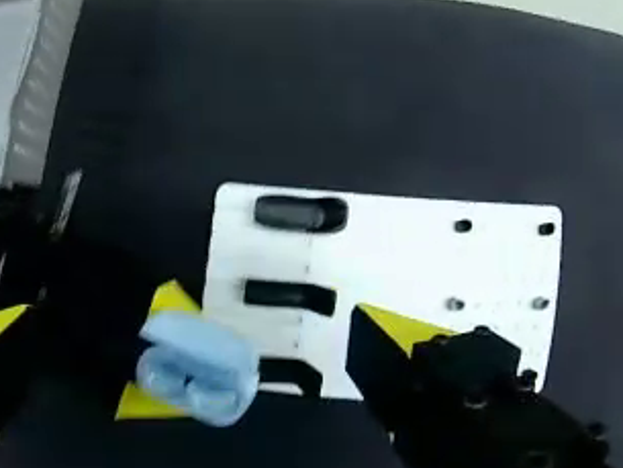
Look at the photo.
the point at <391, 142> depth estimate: 34.4cm
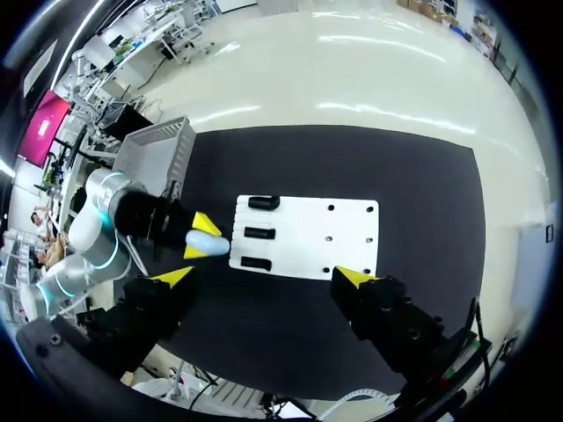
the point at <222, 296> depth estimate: 36.4cm
